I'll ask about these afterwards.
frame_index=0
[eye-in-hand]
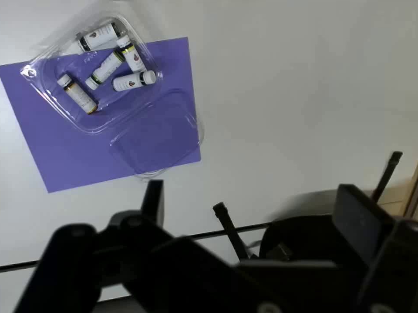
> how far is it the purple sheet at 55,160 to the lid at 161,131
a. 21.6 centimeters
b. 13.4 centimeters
a
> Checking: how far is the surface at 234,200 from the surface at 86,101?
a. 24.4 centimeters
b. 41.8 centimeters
b
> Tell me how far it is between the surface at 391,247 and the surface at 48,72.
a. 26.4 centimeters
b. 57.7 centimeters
b
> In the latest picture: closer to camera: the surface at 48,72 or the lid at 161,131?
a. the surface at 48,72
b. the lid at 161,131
a
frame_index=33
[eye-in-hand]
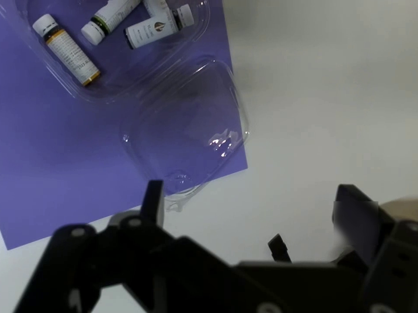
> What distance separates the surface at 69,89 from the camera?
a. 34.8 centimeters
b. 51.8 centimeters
a
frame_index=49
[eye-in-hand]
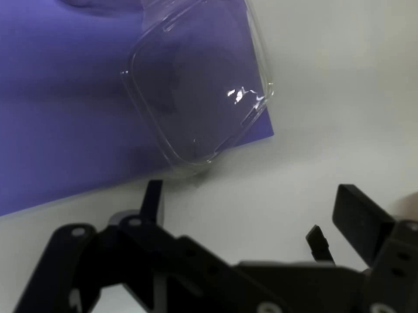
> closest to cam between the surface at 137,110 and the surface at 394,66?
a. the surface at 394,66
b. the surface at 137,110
b
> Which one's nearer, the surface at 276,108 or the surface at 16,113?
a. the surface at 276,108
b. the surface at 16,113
b
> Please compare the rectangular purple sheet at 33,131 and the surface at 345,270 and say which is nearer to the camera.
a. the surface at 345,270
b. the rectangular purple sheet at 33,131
a
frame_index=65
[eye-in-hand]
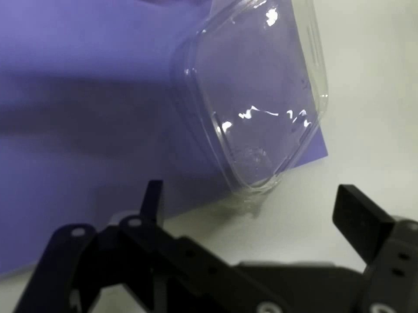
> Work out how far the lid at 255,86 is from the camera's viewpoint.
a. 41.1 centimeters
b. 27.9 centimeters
b
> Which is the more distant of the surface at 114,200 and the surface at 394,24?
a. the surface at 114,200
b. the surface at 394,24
b
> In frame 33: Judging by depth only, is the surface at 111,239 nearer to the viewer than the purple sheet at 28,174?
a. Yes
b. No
a
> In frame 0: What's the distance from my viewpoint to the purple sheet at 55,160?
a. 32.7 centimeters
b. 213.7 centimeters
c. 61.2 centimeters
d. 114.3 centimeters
c
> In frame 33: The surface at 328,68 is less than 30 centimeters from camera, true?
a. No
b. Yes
a
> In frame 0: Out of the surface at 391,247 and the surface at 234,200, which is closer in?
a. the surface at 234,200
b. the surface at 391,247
b
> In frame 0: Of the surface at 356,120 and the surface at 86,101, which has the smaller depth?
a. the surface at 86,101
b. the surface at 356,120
a
